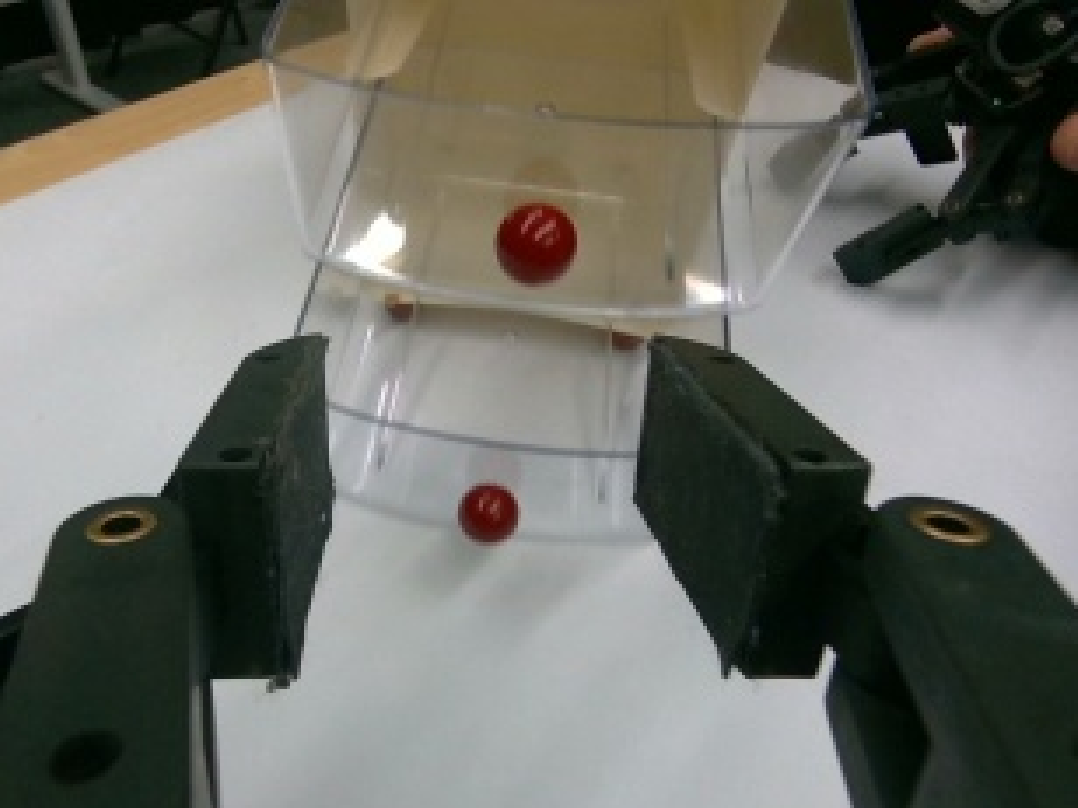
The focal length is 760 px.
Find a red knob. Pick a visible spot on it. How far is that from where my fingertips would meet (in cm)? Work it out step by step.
Where the fingertips would meet: at (499, 470), depth ≈ 11.4 cm
Red knob: at (537, 246), depth ≈ 15.9 cm
Forward = object depth - fingertip depth = 15.9 - 11.4 = 4.5 cm
Right of the fingertips ≈ 1.2 cm
Down from the fingertips ≈ -4.4 cm
Straight-line distance = √(forward² + right² + down²) = √(4.5² + 1.2² + (-4.4)²) = 6.4 cm
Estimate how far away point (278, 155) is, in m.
0.422
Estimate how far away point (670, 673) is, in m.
0.214
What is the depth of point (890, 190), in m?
0.424
